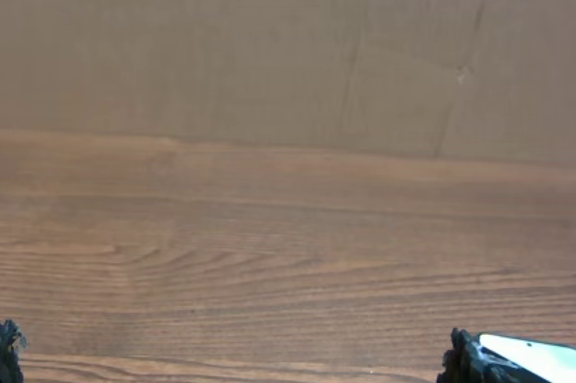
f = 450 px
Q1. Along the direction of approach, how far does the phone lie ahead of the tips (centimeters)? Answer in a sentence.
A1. The remaining forward travel before the fingers are even with the phone is 15.9 centimetres.

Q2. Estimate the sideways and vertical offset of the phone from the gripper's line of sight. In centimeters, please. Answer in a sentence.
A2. Relative to where the gripper currently aims, the phone lies 22.3 centimetres right and 16.4 centimetres down.

